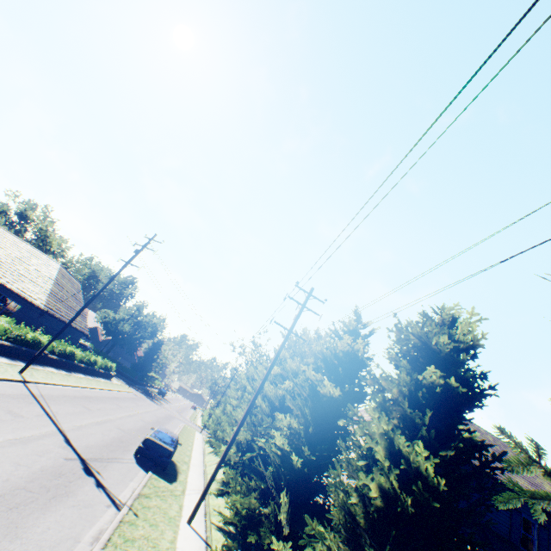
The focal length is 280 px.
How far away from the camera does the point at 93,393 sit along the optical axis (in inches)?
942

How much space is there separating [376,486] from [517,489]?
2.91 m

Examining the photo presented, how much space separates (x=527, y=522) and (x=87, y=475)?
24613 mm

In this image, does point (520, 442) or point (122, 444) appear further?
point (122, 444)

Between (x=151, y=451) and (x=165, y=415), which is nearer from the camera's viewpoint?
(x=151, y=451)

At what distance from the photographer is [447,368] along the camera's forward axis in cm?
638

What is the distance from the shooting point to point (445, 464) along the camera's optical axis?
5.21m

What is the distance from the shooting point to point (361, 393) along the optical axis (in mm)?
10617

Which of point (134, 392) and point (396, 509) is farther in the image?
point (134, 392)

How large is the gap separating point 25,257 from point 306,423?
1262 inches

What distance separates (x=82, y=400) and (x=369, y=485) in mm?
21055

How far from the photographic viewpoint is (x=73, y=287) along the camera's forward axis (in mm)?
31828

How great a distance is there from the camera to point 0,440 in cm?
878

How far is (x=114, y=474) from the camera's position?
11.3 m

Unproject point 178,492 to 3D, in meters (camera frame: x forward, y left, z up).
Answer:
(13.23, 4.65, -10.44)

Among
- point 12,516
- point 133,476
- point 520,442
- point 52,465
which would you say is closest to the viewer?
point 520,442

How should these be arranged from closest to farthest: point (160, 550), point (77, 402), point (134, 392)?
point (160, 550), point (77, 402), point (134, 392)

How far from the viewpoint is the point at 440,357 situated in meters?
6.50

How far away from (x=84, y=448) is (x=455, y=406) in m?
14.3

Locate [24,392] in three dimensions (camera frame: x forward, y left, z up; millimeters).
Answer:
(14180, 12917, -6004)

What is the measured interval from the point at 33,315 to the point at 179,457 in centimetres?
1681

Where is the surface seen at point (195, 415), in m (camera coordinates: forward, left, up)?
(70.19, 20.51, -35.64)

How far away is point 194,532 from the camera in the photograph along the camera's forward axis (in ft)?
34.1
